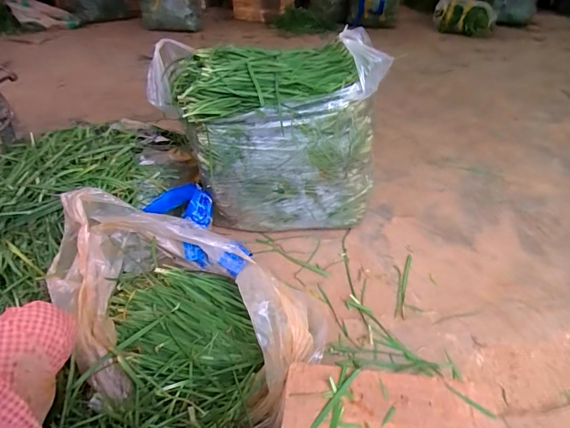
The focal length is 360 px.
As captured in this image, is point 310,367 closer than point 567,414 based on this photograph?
Yes

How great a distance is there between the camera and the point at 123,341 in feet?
2.440

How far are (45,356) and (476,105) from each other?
1989 millimetres

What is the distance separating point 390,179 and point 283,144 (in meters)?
0.662

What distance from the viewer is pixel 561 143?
156.4cm

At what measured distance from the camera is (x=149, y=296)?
0.860 metres

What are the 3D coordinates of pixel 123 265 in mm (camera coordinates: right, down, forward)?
(-389, 124, 872)

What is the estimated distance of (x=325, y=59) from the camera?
0.894 meters

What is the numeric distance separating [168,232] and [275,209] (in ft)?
0.977

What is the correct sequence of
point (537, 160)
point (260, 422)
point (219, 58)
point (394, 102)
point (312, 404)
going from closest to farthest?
point (312, 404) → point (260, 422) → point (219, 58) → point (537, 160) → point (394, 102)

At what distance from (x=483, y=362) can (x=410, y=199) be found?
0.626 meters

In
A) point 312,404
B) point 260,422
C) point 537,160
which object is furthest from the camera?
point 537,160

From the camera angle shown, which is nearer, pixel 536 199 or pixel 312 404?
pixel 312 404

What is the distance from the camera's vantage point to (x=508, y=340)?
2.755ft

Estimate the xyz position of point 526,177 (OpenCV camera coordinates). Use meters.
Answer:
(0.938, -0.141, 1.350)

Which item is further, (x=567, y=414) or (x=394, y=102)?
(x=394, y=102)

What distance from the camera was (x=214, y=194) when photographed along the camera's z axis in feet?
3.314

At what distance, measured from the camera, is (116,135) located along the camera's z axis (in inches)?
43.12

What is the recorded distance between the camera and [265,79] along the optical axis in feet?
2.699

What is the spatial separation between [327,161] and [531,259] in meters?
0.672

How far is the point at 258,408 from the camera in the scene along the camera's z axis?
27.41 inches

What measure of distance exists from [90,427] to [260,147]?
0.653 m

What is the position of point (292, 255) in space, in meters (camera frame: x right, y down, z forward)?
(0.025, 0.125, 1.068)
